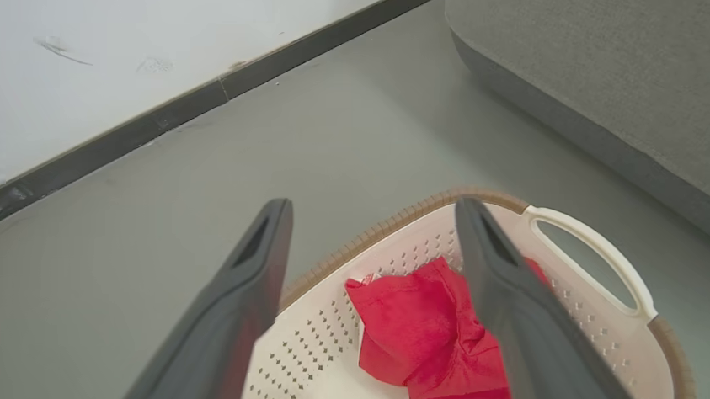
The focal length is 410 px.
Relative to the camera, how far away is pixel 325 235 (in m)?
0.52

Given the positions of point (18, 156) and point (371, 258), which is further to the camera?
point (18, 156)

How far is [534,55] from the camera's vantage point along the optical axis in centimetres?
43.9

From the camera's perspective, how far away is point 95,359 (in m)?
0.46

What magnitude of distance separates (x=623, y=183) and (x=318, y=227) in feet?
1.33

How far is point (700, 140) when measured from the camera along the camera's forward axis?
335mm

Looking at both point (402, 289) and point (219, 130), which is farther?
point (219, 130)

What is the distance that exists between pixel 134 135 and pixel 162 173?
8.2cm

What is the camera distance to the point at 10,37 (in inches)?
18.26

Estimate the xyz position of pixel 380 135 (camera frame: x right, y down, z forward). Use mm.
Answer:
(38, -96, 604)

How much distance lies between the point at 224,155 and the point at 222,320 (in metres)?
0.57

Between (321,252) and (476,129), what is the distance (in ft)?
0.97

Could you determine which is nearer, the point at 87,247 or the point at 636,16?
the point at 636,16

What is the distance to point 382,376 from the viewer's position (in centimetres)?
36.6

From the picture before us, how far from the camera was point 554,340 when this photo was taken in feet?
0.20

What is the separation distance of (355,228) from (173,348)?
0.45m

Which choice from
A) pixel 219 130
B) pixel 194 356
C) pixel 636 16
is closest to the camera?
pixel 194 356

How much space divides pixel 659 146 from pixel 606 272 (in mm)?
157

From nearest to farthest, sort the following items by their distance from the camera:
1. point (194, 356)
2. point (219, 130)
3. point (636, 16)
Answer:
point (194, 356)
point (636, 16)
point (219, 130)

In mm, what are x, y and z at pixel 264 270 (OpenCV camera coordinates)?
(-18, 14, 83)

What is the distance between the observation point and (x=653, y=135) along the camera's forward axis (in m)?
0.37

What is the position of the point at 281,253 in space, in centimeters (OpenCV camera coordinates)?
(-1.6, 1.2, 9.3)

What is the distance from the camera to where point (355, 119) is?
62.7 centimetres
